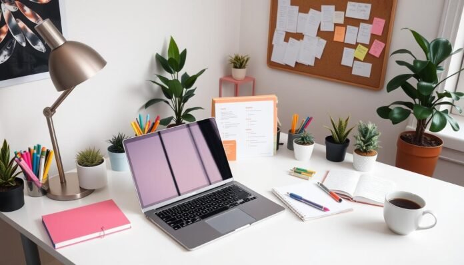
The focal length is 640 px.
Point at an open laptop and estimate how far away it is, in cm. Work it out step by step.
Pixel: (192, 184)
Edge pixels: (132, 138), (244, 227)
Apparent size = √((244 - 132)² + (227 - 138)²) = 143 px
Real size ≈ 33.6 cm
Distance from the camera = focal length × real size / apparent size = 640 × 33.6 / 143 = 150.4 cm
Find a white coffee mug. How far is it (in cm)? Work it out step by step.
Pixel: (405, 214)
Edge pixels: (383, 206), (436, 224)
Apparent size = √((436 - 383)² + (224 - 206)²) = 56 px
Real size ≈ 12.1 cm
Distance from the camera = focal length × real size / apparent size = 640 × 12.1 / 56 = 138.3 cm
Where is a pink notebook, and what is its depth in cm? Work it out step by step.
Pixel: (85, 223)
Edge pixels: (47, 230), (125, 216)
Apparent size = √((125 - 47)² + (230 - 216)²) = 79 px
Real size ≈ 17.4 cm
Distance from the camera = focal length × real size / apparent size = 640 × 17.4 / 79 = 141.0 cm
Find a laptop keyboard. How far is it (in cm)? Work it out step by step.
Pixel: (205, 206)
Edge pixels: (163, 220), (254, 196)
Apparent size = √((254 - 163)² + (220 - 196)²) = 94 px
Real size ≈ 21.7 cm
Distance from the camera = focal length × real size / apparent size = 640 × 21.7 / 94 = 147.7 cm
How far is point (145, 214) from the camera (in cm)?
144.5
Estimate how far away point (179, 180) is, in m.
1.519
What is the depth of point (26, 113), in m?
1.732
